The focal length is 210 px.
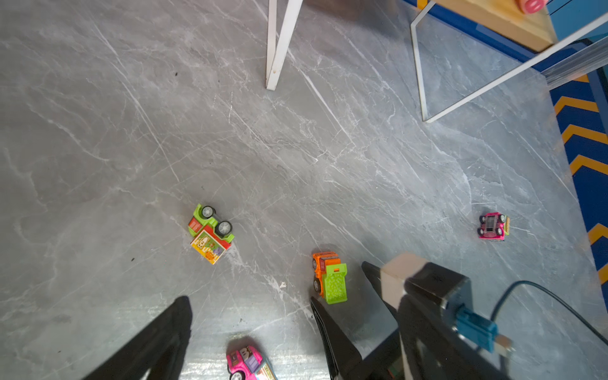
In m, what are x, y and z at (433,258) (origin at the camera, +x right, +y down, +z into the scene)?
(0.206, 0.103, 0.320)

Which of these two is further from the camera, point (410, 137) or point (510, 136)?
point (510, 136)

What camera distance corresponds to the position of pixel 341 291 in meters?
0.235

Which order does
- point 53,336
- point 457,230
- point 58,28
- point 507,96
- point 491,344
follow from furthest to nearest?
point 507,96
point 457,230
point 58,28
point 53,336
point 491,344

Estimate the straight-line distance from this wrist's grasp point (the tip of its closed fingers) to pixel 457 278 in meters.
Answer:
0.108

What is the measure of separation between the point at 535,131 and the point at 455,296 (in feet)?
2.049

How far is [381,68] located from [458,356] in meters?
0.405

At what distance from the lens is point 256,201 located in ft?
0.828

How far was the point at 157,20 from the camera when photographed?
26.0 centimetres

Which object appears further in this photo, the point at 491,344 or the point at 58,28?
the point at 58,28

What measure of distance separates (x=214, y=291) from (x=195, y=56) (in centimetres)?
26.0

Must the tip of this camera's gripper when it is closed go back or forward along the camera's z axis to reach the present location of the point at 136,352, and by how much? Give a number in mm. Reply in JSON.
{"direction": "back", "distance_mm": 30}

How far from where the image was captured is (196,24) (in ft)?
0.907

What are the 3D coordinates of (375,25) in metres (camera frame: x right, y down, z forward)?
(0.145, -0.276, 0.392)

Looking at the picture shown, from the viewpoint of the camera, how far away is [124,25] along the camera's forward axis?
0.247 meters

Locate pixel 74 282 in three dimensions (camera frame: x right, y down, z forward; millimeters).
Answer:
(-195, 80, 186)

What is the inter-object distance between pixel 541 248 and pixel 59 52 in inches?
30.81

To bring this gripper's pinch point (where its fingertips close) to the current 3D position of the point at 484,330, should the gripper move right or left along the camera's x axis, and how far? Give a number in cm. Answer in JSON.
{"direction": "right", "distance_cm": 10.3}

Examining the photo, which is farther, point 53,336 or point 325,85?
point 325,85

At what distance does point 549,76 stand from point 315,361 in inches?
36.36

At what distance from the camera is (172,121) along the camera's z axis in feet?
0.792

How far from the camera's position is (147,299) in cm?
20.0

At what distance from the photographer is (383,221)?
1.002 ft

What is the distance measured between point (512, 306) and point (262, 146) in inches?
18.60

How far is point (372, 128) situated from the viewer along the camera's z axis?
33.7 cm

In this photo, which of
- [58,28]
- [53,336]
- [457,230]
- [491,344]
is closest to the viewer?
[491,344]

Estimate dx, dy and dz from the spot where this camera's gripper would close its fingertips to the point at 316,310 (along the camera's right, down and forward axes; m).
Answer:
(0.022, 0.073, 0.133)
